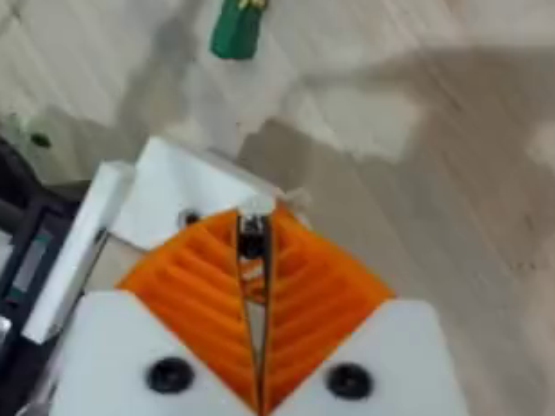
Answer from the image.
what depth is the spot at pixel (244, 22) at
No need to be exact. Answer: ~37 centimetres
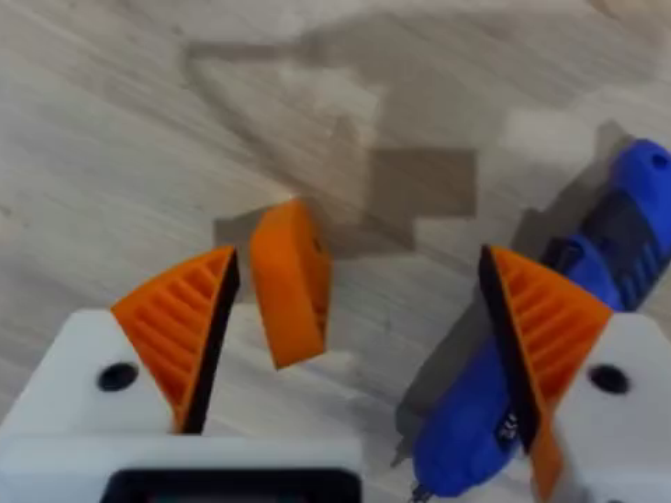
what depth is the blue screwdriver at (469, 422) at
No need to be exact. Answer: ~25 centimetres
